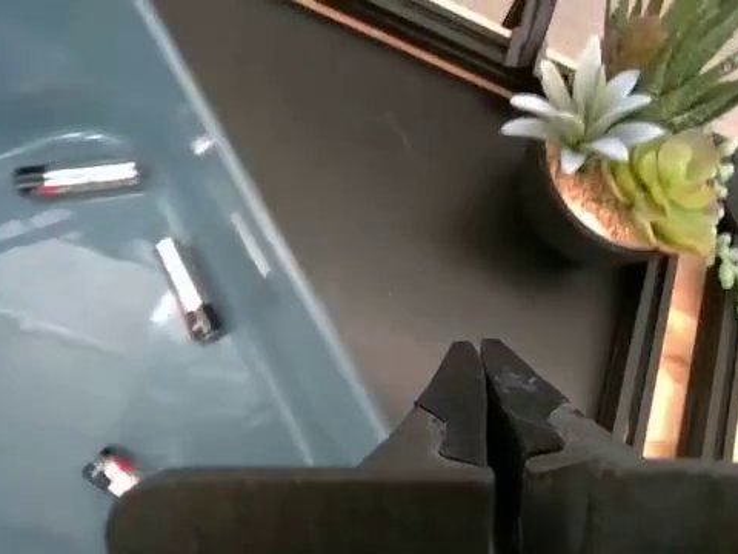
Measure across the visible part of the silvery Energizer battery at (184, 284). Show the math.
Actual span ≈ 5.6 cm
Opposite edges: (162, 239), (210, 338)
Span in the image = √((210 - 162)² + (338 - 239)²) = 110 px
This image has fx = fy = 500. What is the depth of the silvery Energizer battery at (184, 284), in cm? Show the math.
Distance = focal length · actual span / span in the image = 500 · 5.6 / 110 = 25.5 cm
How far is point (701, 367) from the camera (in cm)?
28.8
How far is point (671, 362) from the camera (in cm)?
28.8
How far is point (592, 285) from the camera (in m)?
0.303
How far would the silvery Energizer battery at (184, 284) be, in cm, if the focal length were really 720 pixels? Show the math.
Distance = focal length · actual span / span in the image = 720 · 5.6 / 110 = 36.7 cm
